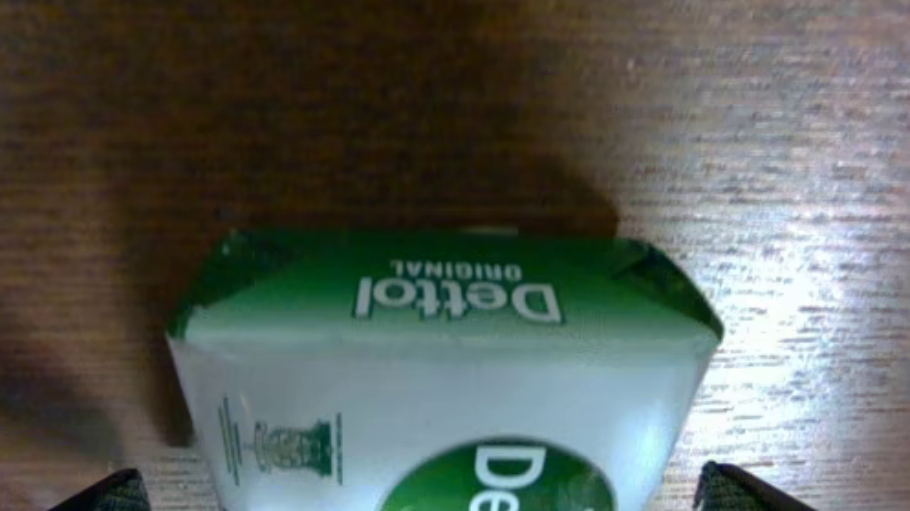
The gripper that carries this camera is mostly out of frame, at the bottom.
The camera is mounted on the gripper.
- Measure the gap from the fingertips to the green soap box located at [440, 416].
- The gap is 4.1 centimeters.
